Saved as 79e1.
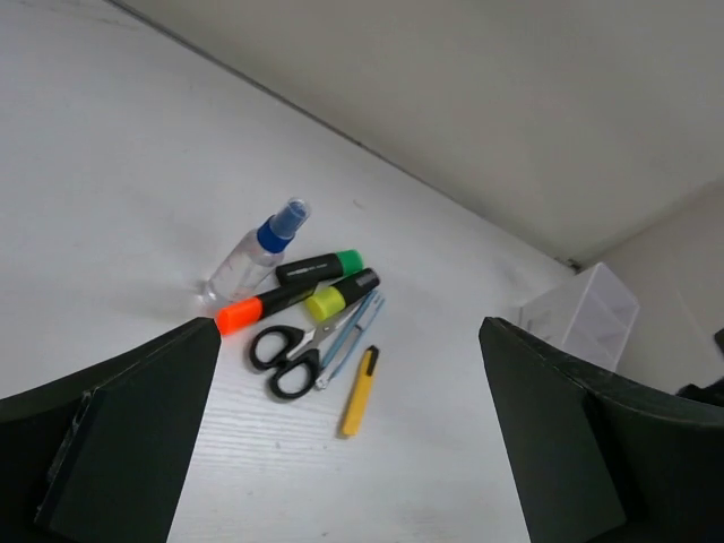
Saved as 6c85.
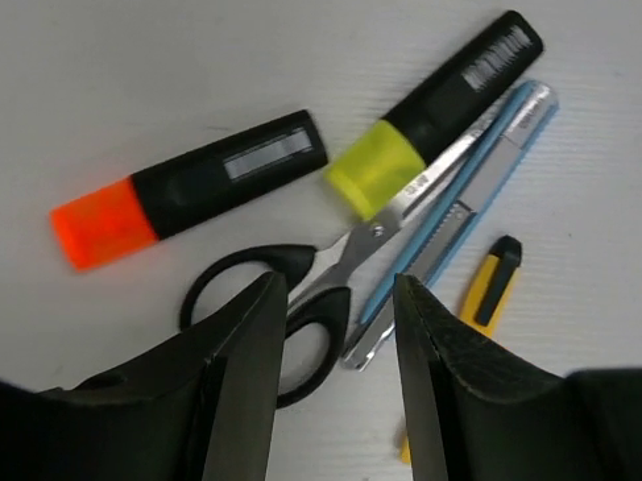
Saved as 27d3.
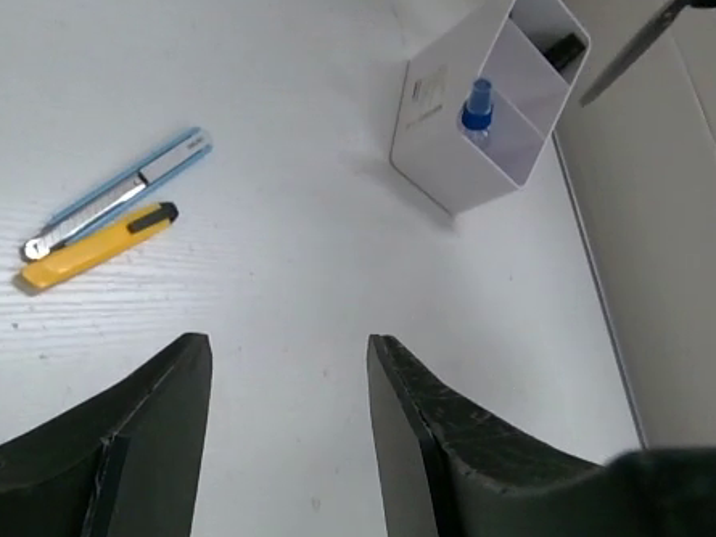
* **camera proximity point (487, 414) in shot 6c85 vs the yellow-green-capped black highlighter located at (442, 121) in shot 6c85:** Point (487, 414) in shot 6c85
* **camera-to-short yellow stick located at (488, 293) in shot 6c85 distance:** 21 centimetres
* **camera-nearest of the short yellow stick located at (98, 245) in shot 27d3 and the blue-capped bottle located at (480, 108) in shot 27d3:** The short yellow stick
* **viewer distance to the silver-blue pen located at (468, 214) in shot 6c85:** 21 centimetres
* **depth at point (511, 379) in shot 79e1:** 12 centimetres
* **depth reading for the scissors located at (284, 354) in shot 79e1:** 37 centimetres
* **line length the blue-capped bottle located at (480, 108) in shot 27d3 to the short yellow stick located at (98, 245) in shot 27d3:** 30 centimetres
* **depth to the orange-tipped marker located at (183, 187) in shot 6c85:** 19 centimetres
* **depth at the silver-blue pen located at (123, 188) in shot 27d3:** 35 centimetres
